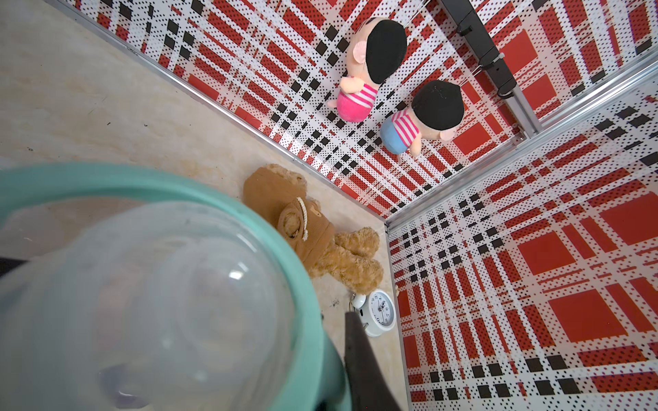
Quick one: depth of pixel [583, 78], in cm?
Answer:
49.2 centimeters
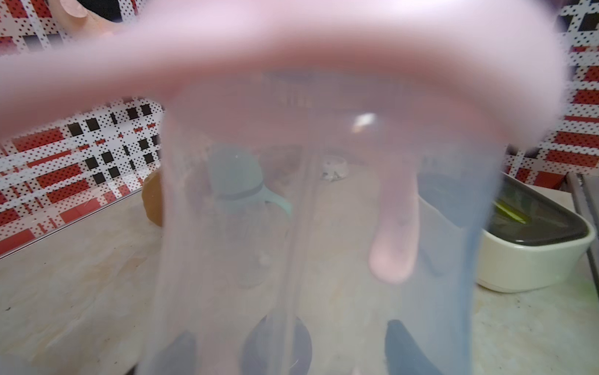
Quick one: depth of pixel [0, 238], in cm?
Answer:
41.2 centimeters
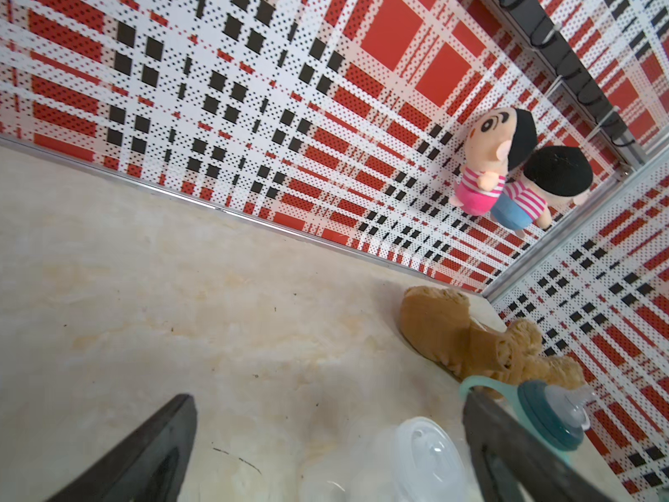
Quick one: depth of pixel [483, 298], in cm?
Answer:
89.7 centimeters
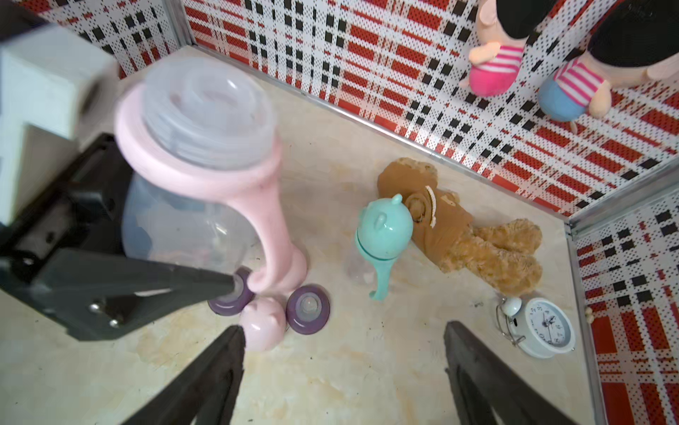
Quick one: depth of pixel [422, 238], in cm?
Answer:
42.4 centimeters
